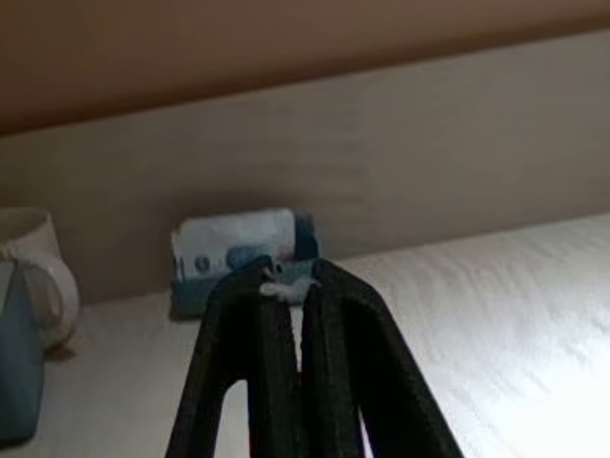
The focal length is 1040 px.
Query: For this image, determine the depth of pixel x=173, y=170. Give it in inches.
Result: Roughly 31.9 in
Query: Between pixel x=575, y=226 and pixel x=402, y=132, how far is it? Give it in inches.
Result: Roughly 6.4 in
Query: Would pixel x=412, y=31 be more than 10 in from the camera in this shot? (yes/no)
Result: Yes
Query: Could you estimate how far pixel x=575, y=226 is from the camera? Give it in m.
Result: Roughly 0.863 m
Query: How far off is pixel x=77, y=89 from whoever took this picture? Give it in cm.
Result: Roughly 79.2 cm
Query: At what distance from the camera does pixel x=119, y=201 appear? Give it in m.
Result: Roughly 0.811 m
